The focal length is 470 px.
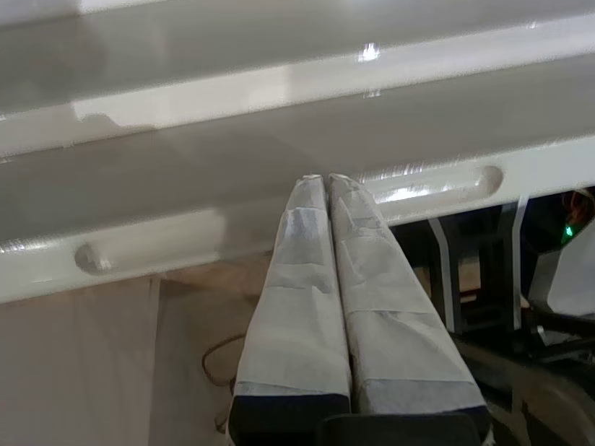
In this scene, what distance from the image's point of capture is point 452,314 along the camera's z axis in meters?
0.69

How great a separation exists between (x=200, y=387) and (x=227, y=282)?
0.826 ft

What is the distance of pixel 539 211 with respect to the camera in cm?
69.9

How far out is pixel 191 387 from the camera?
0.93 m

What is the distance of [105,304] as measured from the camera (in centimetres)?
85.1

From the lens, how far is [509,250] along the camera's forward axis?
684 millimetres

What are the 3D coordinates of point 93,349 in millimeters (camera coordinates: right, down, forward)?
(-342, 212, 775)

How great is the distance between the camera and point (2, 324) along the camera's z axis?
849mm

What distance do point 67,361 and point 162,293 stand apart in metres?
0.19

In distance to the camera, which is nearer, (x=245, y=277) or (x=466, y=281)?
(x=466, y=281)

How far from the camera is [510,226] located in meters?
0.67

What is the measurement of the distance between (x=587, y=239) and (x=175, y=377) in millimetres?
701

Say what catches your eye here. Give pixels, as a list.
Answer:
- slot handle (443,188)

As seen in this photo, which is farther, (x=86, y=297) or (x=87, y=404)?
(x=86, y=297)

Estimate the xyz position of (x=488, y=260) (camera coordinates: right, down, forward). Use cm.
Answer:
(28.8, 5.8, 71.7)

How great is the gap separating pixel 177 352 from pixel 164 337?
2.67 inches

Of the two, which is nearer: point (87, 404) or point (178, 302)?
point (87, 404)

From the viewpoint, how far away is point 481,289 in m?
0.74
